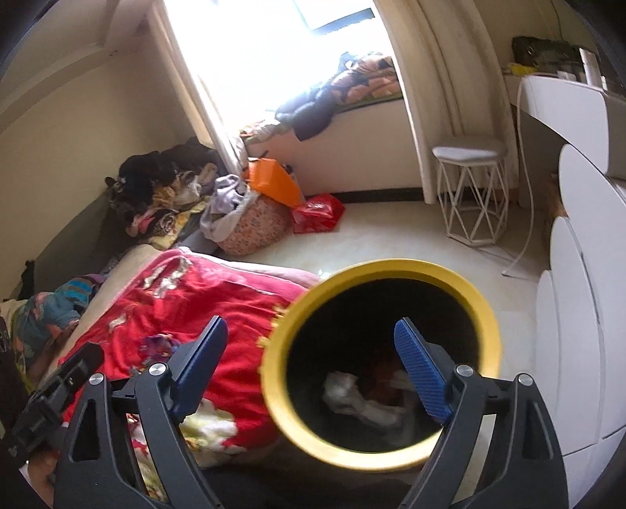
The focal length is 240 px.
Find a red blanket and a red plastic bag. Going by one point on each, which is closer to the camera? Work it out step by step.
Red blanket: at (203, 297), depth ≈ 44.6 cm
Red plastic bag: at (318, 212), depth ≈ 155.0 cm
Depths: 44.6 < 155.0
Closer: red blanket
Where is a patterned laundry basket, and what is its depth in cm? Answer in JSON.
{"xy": [254, 231], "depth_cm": 157.4}
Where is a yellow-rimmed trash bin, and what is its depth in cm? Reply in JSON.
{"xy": [382, 270], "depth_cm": 32.8}
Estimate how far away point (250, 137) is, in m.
1.754
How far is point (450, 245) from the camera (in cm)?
100.2
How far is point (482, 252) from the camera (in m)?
0.879
